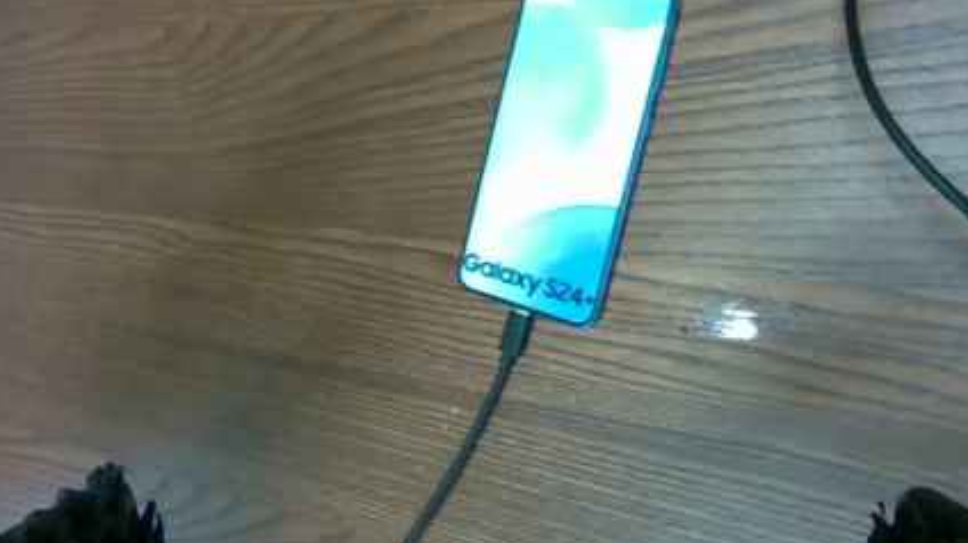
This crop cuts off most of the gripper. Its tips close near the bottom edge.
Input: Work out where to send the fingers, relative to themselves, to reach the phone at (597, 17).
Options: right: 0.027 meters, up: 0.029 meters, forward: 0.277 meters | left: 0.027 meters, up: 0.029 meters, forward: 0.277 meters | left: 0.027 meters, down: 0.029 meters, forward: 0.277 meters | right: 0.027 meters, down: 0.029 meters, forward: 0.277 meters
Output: right: 0.027 meters, up: 0.029 meters, forward: 0.277 meters
